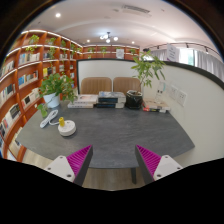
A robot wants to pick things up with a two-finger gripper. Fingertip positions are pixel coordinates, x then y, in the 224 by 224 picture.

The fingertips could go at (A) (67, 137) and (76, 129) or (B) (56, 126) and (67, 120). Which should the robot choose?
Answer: B

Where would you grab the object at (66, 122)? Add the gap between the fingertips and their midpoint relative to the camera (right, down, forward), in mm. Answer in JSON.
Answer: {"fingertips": [[57, 126], [65, 120]], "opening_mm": 67, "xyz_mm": [-272, 62, 412]}

